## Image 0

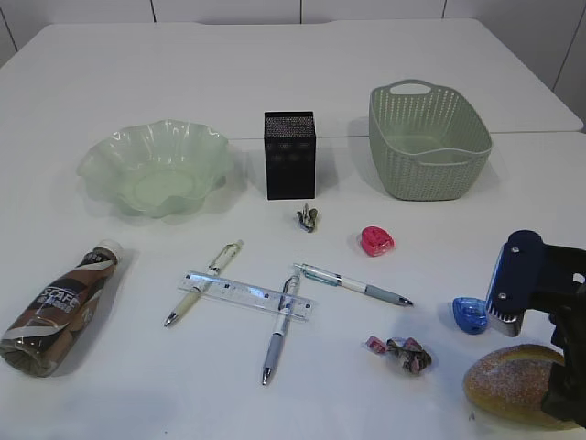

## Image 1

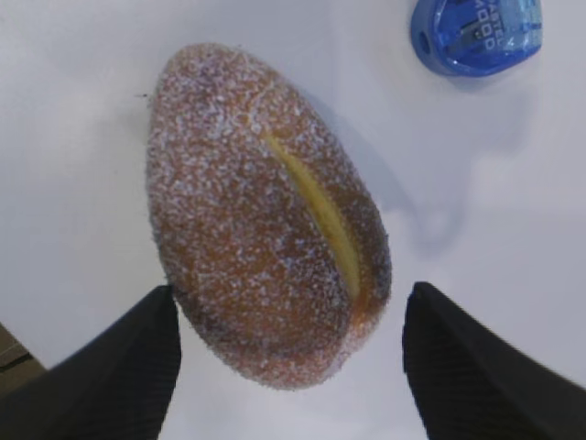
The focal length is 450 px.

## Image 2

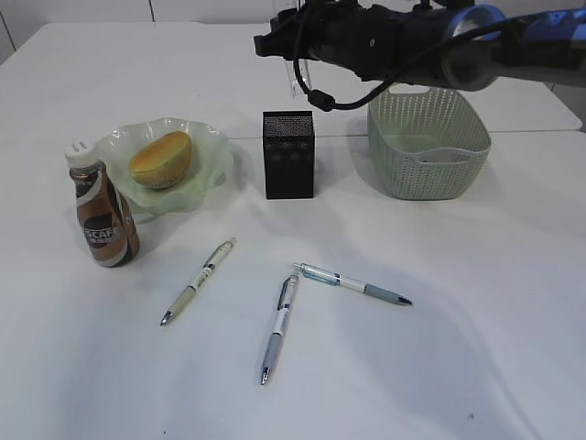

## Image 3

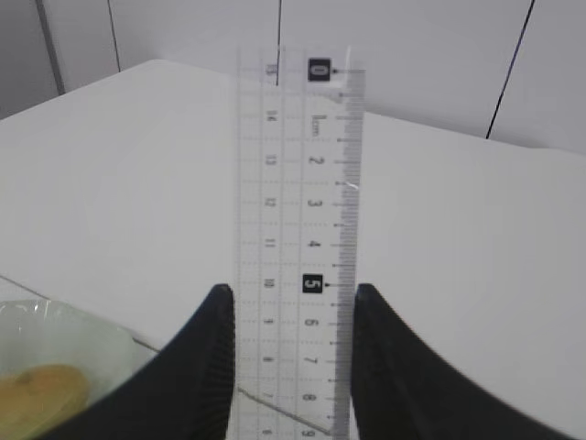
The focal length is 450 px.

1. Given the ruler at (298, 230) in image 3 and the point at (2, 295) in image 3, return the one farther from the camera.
the point at (2, 295) in image 3
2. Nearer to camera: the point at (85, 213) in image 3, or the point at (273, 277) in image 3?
the point at (273, 277) in image 3
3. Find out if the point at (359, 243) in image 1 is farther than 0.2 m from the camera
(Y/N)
N
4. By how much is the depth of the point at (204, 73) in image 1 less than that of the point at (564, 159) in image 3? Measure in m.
0.586 m
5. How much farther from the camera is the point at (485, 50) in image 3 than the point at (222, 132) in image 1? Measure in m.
0.593 m
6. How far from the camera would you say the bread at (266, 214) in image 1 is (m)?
0.110 m
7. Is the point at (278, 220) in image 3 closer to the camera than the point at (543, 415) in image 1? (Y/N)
N
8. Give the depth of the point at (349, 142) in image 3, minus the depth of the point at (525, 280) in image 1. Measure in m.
-0.085 m
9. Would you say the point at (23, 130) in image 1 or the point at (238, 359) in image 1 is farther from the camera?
the point at (23, 130) in image 1
